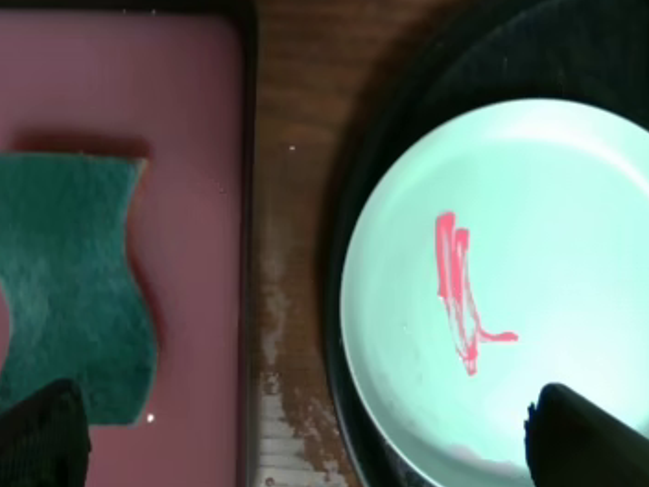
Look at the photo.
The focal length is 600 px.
Judged from the camera's view, is the sentence 'the green sponge located at <56, 198> is not on the gripper's left' true or false?
=> false
Does the green sponge located at <56, 198> come before or after the image centre in a right-to-left scan?
=> after
Pushing it toward the image centre, which direction does the plate located at <596, 299> go: right or left?
=> left
